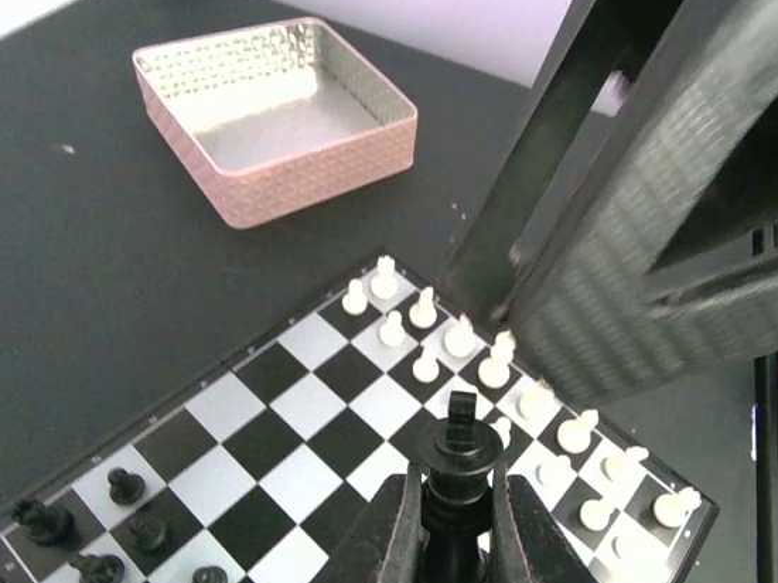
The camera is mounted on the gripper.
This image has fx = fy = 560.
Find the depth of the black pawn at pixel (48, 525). 25.3 cm
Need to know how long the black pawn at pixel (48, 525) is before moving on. 2.9 cm
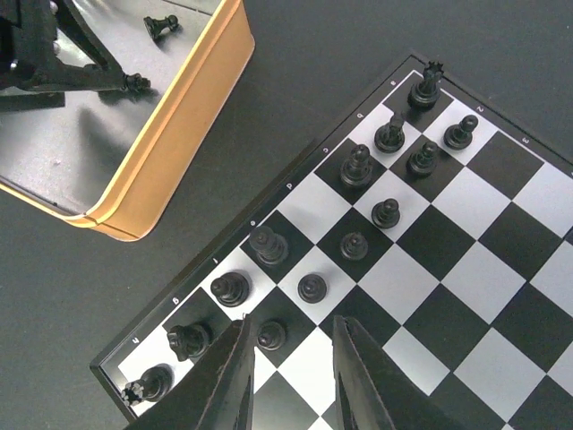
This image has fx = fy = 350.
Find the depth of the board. 18.6 cm
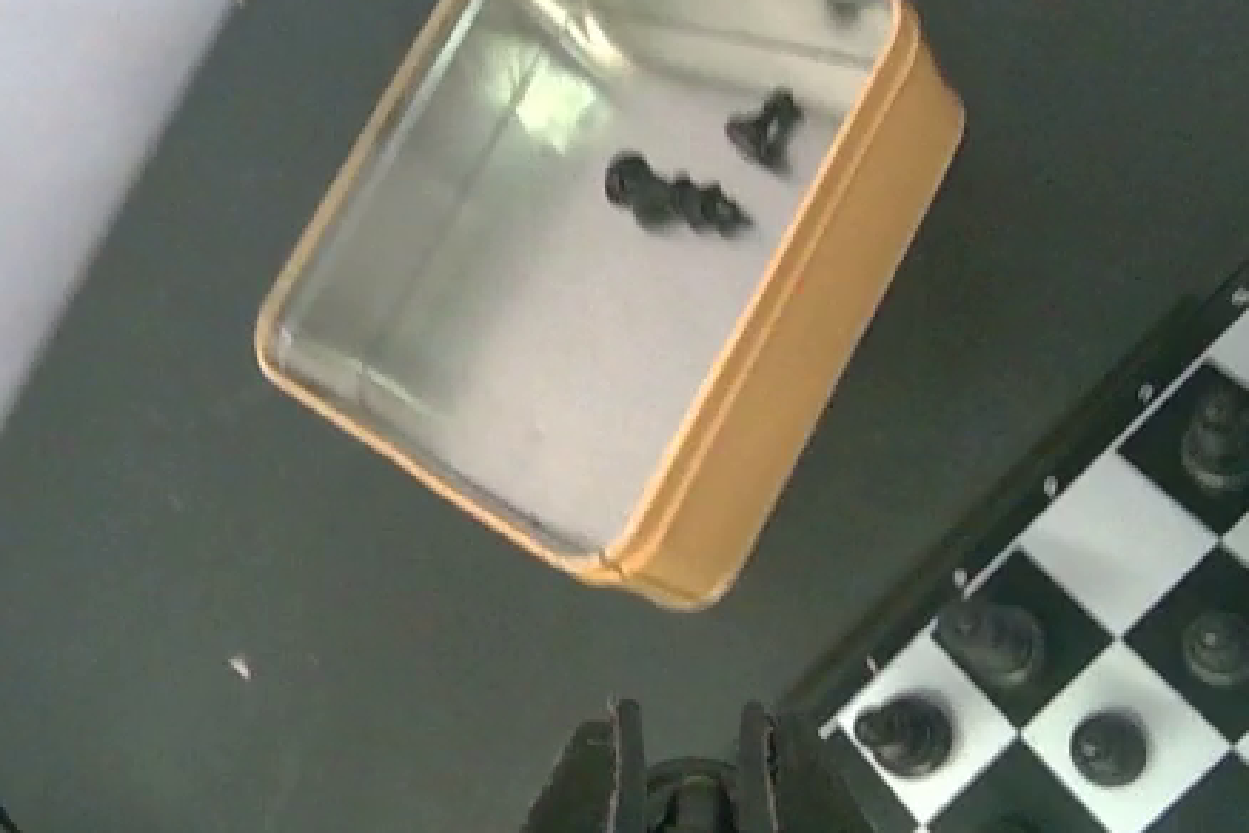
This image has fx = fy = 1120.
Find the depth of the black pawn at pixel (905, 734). 26.2 cm
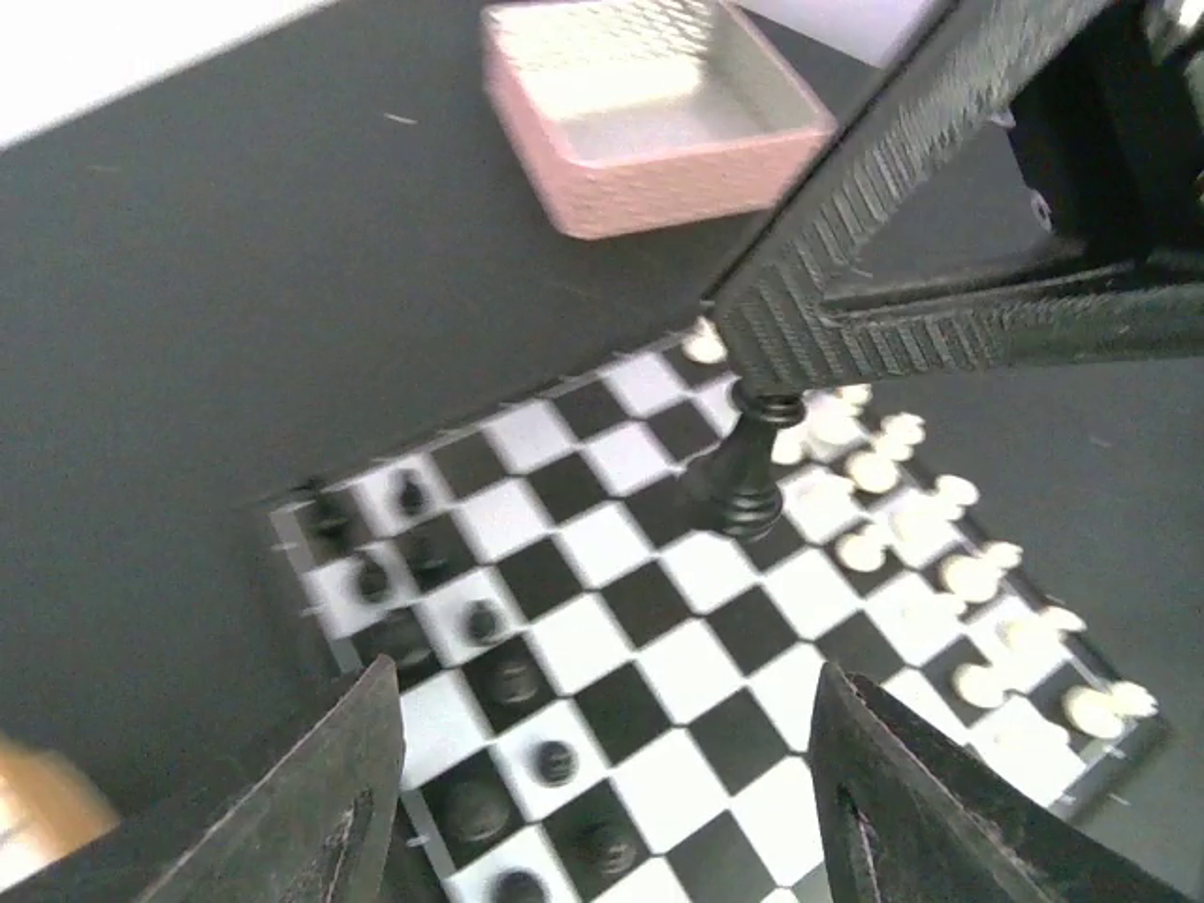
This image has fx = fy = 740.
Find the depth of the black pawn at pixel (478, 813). 25.3 cm
